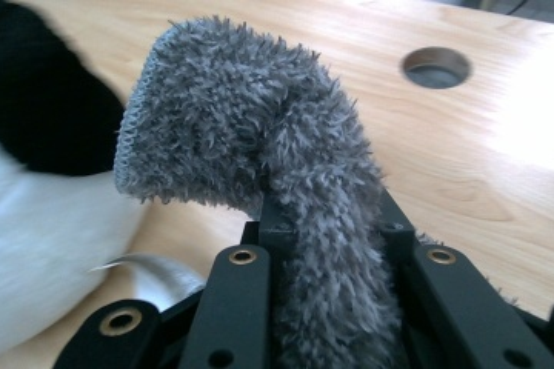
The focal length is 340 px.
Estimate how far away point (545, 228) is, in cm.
16.9
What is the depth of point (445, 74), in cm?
25.3
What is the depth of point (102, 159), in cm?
14.9
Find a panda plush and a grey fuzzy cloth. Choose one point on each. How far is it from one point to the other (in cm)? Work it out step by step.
Panda plush: pixel (54, 222), depth ≈ 14.0 cm
Grey fuzzy cloth: pixel (242, 126), depth ≈ 9.0 cm
Offset in the image plane ≈ 9.3 cm
Depth offset = 14.0 - 9.0 = 5.0 cm
Straight-line distance = sqrt(offset in the image plane^2 + depth offset^2) = sqrt(9.3^2 + 5.0^2) = 10.6 cm
